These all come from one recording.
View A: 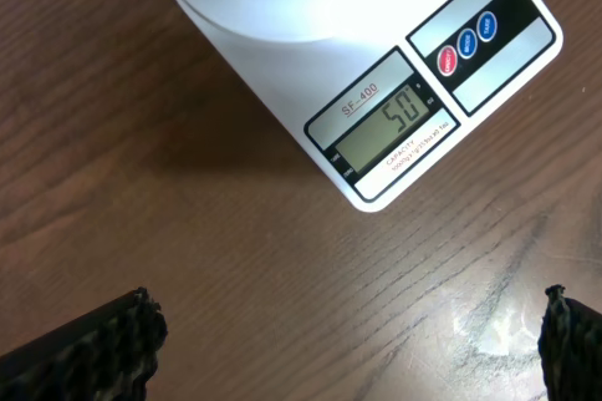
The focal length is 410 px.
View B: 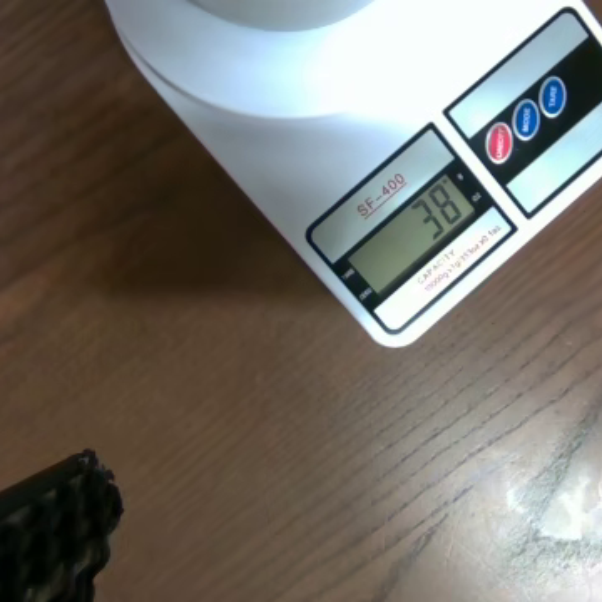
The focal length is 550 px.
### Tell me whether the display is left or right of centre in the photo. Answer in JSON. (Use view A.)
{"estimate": "right"}

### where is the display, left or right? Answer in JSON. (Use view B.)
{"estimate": "right"}

